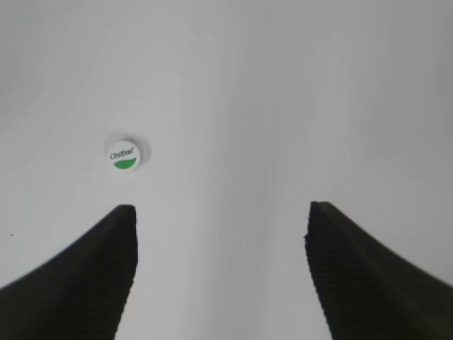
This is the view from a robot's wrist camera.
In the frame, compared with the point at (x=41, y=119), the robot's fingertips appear lower.
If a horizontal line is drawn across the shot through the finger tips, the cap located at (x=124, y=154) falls above it.
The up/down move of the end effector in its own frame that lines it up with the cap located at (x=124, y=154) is 6cm down.
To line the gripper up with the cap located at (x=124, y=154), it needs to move 9cm to the left.
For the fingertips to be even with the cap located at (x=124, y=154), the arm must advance 19cm.
